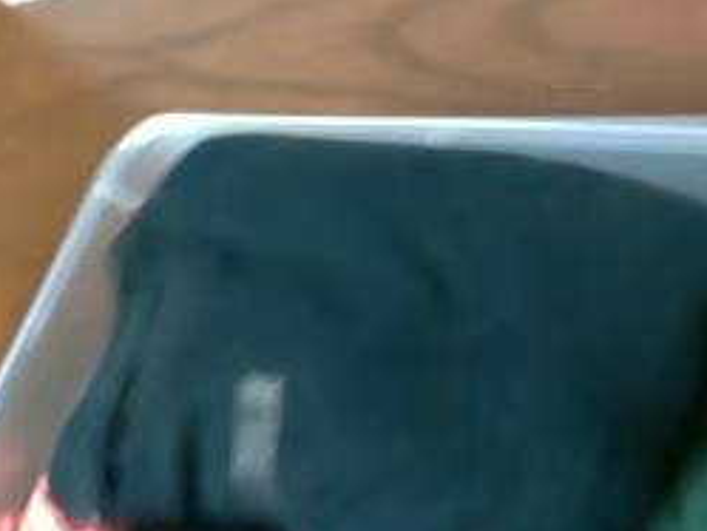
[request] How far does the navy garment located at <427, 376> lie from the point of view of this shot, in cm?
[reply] 21.0
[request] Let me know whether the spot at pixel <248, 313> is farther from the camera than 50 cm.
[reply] nope
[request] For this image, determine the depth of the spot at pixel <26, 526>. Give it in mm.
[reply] 281
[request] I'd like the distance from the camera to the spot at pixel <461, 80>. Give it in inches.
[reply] 18.0
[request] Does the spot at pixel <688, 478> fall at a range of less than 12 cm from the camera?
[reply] nope
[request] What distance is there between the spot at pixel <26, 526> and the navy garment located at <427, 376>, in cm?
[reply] 15.2
